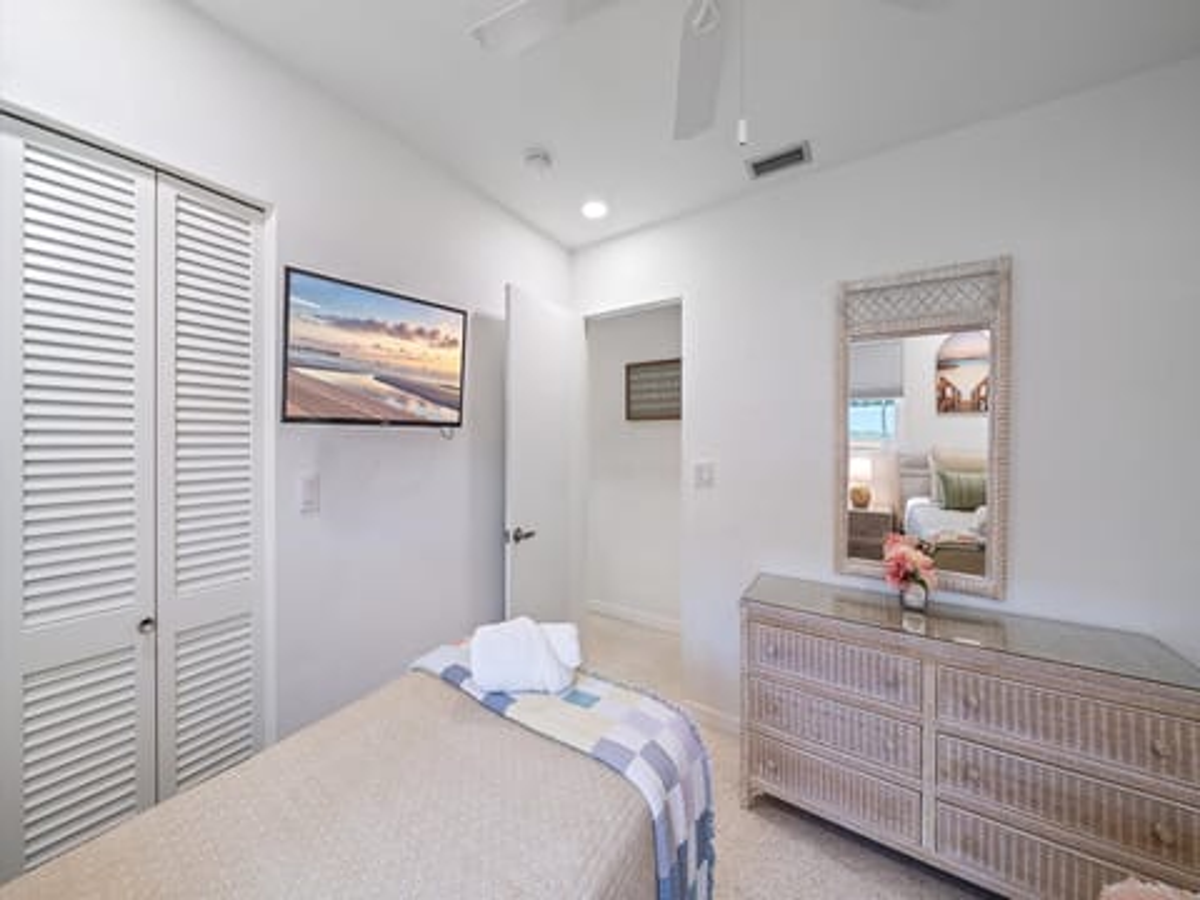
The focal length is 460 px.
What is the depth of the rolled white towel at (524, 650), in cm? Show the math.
Endpoints: (468, 655), (579, 655)
True size ≈ 31.2 cm
Size in pixels = 579 − 468 = 111 px
Depth = focal length × true size ÷ size in pixels = 460 × 31.2 ÷ 111 = 129.3 cm
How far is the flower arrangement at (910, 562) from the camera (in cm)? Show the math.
Endpoints: (898, 534), (898, 588)
True size ≈ 20.1 cm
Size in pixels = 588 − 534 = 54 px
Depth = focal length × true size ÷ size in pixels = 460 × 20.1 ÷ 54 = 171.2 cm
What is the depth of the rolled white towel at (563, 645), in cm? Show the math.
Endpoints: (549, 622), (574, 670)
True size ≈ 16.0 cm
Size in pixels = √((574 − 549)² + (670 − 622)²) = 54 px
Depth = focal length × true size ÷ size in pixels = 460 × 16.0 ÷ 54 = 136.3 cm
